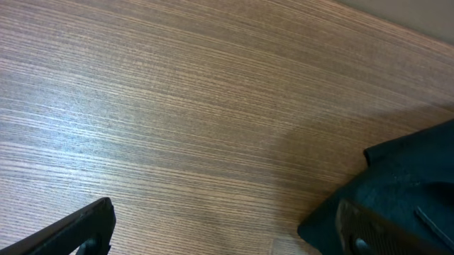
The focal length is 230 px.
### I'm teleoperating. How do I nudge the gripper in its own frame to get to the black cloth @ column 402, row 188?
right by 16.1 cm; down by 6.9 cm; forward by 9.3 cm

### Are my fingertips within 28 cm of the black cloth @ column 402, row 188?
yes

